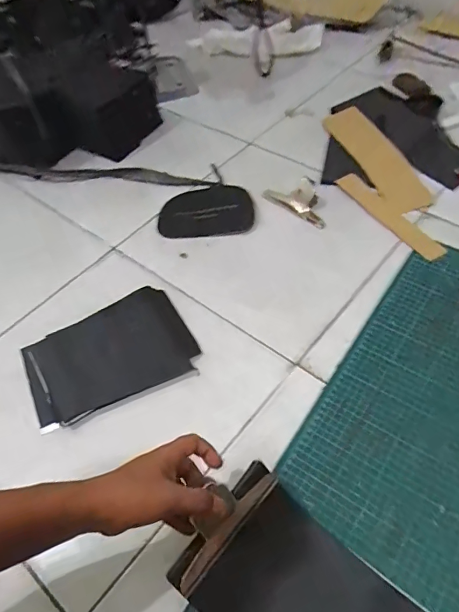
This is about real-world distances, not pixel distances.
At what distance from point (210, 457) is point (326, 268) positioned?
14.83 inches

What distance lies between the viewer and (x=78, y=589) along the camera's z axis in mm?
460

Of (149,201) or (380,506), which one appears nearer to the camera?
(380,506)

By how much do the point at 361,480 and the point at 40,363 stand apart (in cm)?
47.0

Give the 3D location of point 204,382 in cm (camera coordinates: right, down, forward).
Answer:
(-3.5, 11.0, 60.6)

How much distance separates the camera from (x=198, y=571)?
404mm

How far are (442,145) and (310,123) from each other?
279 millimetres

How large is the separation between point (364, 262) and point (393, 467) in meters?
0.336

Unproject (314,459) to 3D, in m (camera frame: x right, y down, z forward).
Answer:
(0.106, 0.191, 0.523)

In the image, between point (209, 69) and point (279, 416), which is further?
point (209, 69)

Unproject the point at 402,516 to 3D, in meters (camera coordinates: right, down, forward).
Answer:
(0.197, 0.239, 0.477)

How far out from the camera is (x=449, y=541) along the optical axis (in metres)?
0.458

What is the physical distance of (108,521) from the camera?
370 mm

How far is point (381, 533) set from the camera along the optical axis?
0.467m

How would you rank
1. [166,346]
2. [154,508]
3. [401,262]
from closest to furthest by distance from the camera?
[154,508]
[166,346]
[401,262]

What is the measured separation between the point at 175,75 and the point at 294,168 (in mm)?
532

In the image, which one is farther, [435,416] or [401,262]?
[401,262]

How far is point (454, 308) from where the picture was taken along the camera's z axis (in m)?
0.650

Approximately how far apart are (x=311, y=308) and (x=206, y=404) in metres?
0.221

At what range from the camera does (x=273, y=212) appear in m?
0.791

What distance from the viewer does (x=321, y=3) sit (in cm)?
138.5

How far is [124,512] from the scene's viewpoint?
367 mm

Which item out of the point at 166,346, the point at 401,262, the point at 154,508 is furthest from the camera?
the point at 401,262
